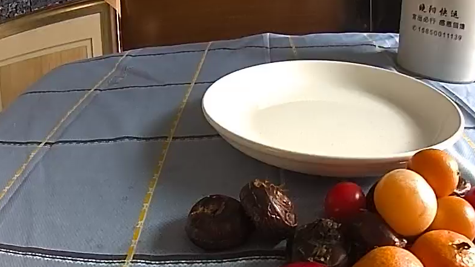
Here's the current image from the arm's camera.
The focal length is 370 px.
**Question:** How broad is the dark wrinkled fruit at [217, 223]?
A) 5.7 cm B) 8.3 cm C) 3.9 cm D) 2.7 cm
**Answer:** C

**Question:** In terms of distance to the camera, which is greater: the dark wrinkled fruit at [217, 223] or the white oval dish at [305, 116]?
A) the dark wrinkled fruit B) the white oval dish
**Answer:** B

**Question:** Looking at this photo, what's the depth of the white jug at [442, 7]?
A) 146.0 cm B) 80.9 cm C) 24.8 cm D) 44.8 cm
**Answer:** D

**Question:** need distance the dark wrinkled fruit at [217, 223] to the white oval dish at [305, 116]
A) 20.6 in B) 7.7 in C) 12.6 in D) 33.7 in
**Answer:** B

